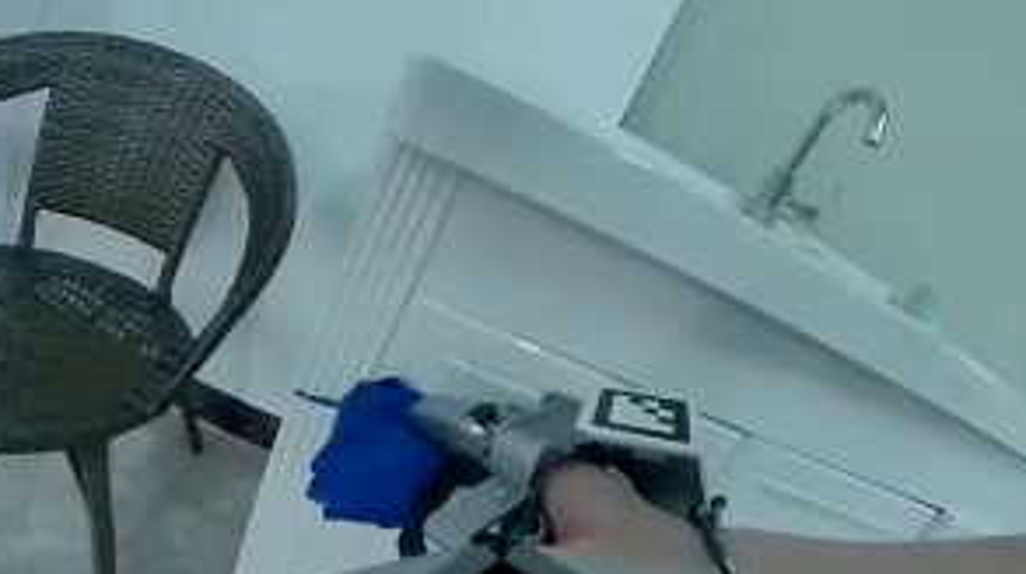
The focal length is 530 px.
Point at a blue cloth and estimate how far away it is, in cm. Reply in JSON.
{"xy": [376, 463], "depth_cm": 30.6}
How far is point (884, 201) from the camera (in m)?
0.984
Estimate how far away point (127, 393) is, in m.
0.476
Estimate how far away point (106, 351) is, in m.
0.519
